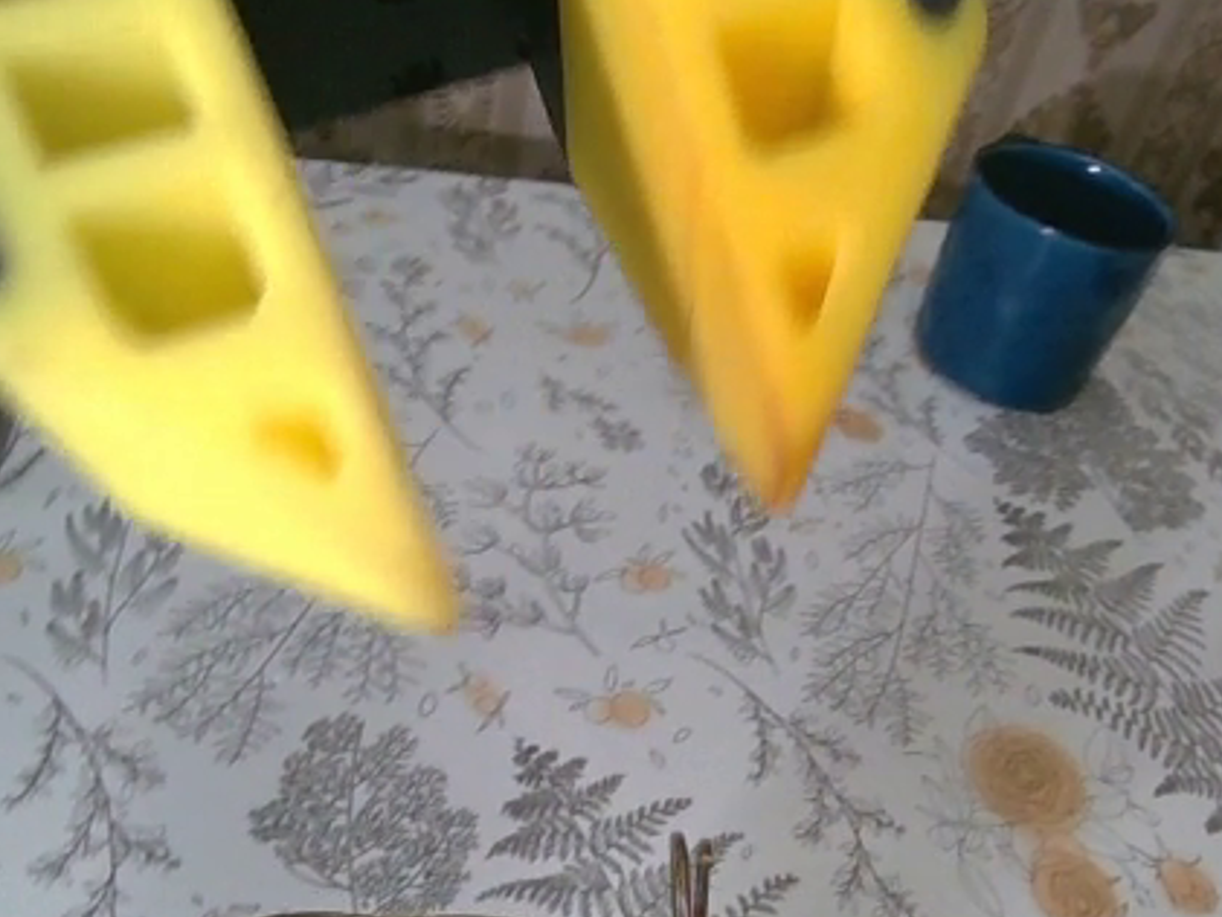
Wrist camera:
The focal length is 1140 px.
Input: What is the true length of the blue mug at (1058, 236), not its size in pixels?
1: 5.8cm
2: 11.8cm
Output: 2
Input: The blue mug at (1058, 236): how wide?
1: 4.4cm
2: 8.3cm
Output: 2
